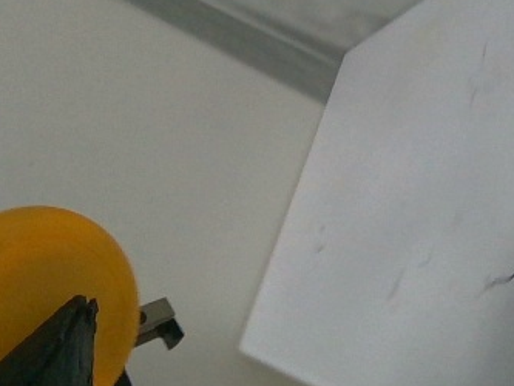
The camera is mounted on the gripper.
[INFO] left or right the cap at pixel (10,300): left
